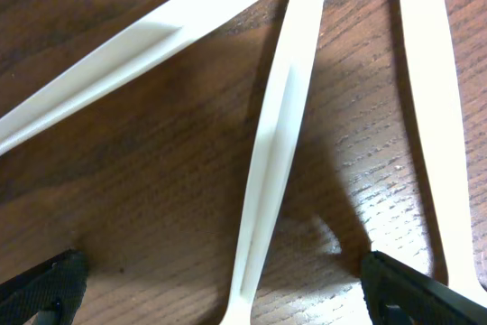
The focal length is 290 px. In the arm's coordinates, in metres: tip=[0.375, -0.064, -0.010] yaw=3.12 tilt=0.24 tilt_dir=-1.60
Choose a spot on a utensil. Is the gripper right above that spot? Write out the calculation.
Utensil: at (426, 21)
Going straight down, the gripper lands at: (217, 265)
Error right in the image ≈ 0.055 m
Error up in the image ≈ 0.074 m
Image right, in the arm's axes = (cos(yaw), sin(yaw)) = (cos(3.12), sin(3.12)) = (-1.000, 0.022)
Image up, in the arm's axes = (-sin(yaw), cos(yaw)) = (-0.022, -1.000)
Move = error right * image right + error up * image up = 0.055 * (-1.000, 0.022) + 0.074 * (-0.022, -1.000) = (-0.057, -0.073) m
Goal = tip + move = (0.375, -0.064) + (-0.057, -0.073) = (0.318, -0.137) m
Distance to move = sqrt((-0.057)^2 + (-0.073)^2) = 0.093 m
Lined up (within 0.02 m)? 0.093 >= 0.02, so no
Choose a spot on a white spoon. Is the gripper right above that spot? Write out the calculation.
White spoon: at (289, 78)
Going straight down, the gripper lands at: (217, 265)
Error right in the image ≈ 0.020 m
Error up in the image ≈ 0.059 m
Image right, in the arm's axes = (cos(yaw), sin(yaw)) = (cos(3.12), sin(3.12)) = (-1.000, 0.022)
Image up, in the arm's axes = (-sin(yaw), cos(yaw)) = (-0.022, -1.000)
Move = error right * image right + error up * image up = 0.020 * (-1.000, 0.022) + 0.059 * (-0.022, -1.000) = (-0.021, -0.059) m
Goal = tip + move = (0.375, -0.064) + (-0.021, -0.059) = (0.354, -0.123) m
Distance to move = sqrt((-0.021)^2 + (-0.059)^2) = 0.063 m
Lined up (within 0.02 m)? 0.063 >= 0.02, so no
